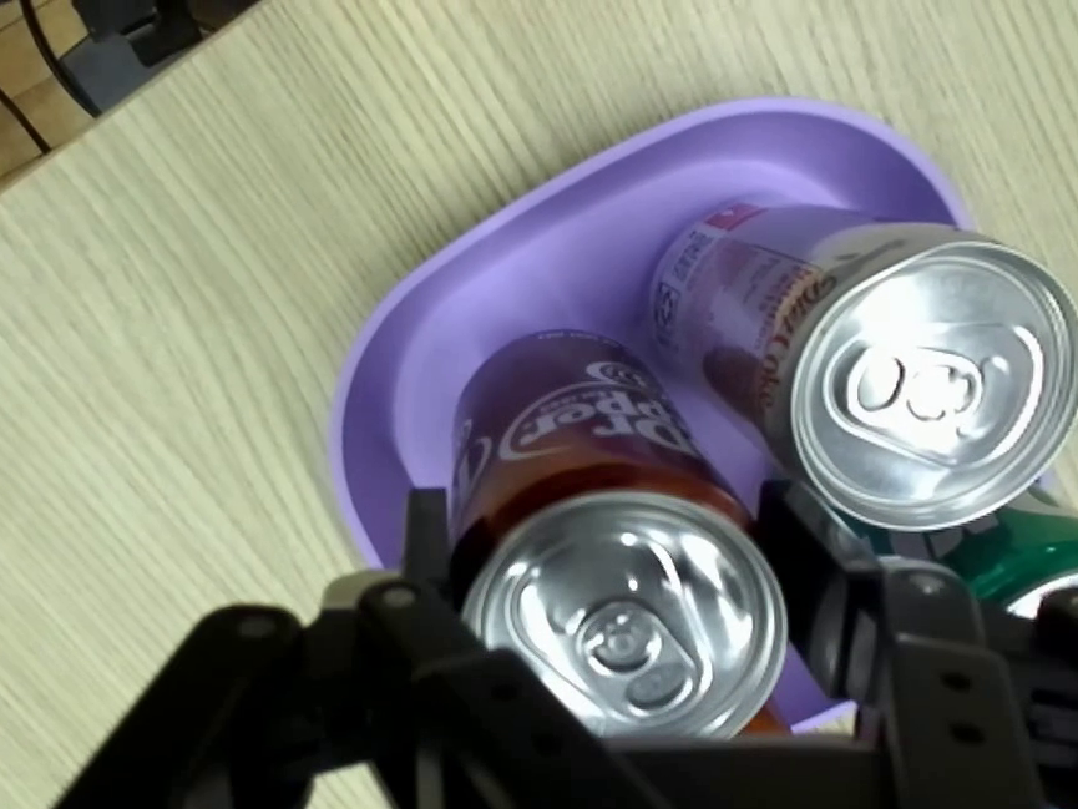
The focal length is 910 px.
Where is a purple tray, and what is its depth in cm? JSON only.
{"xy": [550, 266], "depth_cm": 26.3}
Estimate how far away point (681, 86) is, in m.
0.249
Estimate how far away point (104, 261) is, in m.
0.264
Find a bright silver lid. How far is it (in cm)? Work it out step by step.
Pixel: (627, 590)
Opposite edges: (529, 518), (761, 707)
Apparent size = √((761 − 529)² + (707 − 518)²) = 299 px
True size ≈ 5.1 cm
Depth = focal length × true size ÷ apparent size = 910 × 5.1 ÷ 299 = 15.5 cm
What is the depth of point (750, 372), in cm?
18.1
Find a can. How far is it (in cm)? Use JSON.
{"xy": [882, 334], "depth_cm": 16.4}
